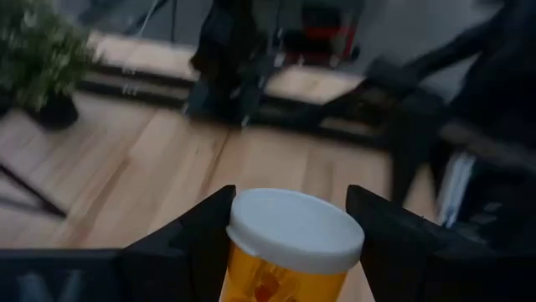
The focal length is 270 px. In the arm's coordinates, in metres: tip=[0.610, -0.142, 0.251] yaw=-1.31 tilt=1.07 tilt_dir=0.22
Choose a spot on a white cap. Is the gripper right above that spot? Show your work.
White cap: at (295, 221)
Going straight down, the gripper lands at: (294, 201)
Error right in the image ≈ -0.003 m
Error up in the image ≈ -0.016 m
Image right, in the arm's axes = (cos(yaw), sin(yaw)) = (cos(-1.31), sin(-1.31)) = (0.258, -0.966)
Image up, in the arm's axes = (-sin(yaw), cos(yaw)) = (0.966, 0.258)
Move = error right × image right + error up × image up = -0.003 × (0.258, -0.966) + (-0.016) × (0.966, 0.258) = (-0.016, -0.001) m
New position = tip + move = (0.610, -0.142) + (-0.016, -0.001) = (0.594, -0.143) m
Distance to move = √((-0.016)² + (-0.001)²) = 0.016 m
Lined up (within 0.02 m)? 0.016 < 0.02, so yes
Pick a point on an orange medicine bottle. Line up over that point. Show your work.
Orange medicine bottle: at (270, 281)
Going straight down, the gripper lands at: (294, 201)
Error right in the image ≈ -0.011 m
Error up in the image ≈ -0.033 m
Image right, in the arm's axes = (cos(yaw), sin(yaw)) = (cos(-1.31), sin(-1.31)) = (0.258, -0.966)
Image up, in the arm's axes = (-sin(yaw), cos(yaw)) = (0.966, 0.258)
Move = error right × image right + error up × image up = -0.011 × (0.258, -0.966) + (-0.033) × (0.966, 0.258) = (-0.035, 0.002) m
New position = tip + move = (0.610, -0.142) + (-0.035, 0.002) = (0.575, -0.140) m
Distance to move = √((-0.035)² + 0.002²) = 0.035 m
Already lined up (within 0.02 m)? 0.035 ≥ 0.02, so no
